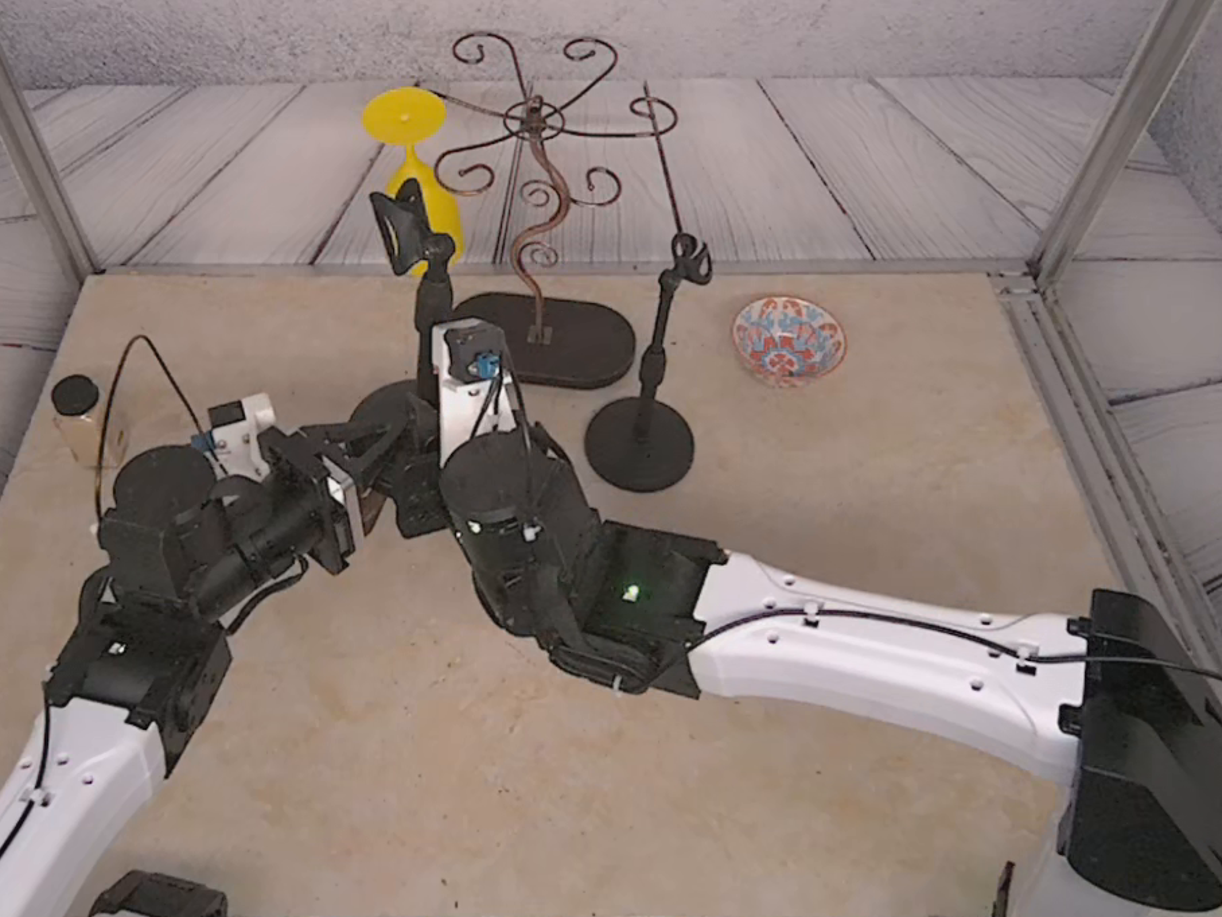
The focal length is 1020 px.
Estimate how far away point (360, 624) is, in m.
0.946
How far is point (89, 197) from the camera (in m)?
1.190
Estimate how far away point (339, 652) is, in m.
0.933
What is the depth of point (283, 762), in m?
0.860
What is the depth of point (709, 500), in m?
1.040
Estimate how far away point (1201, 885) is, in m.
0.439
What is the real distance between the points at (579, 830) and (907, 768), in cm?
28.3
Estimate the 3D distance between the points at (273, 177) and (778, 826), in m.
0.837
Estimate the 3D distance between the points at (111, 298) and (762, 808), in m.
0.908
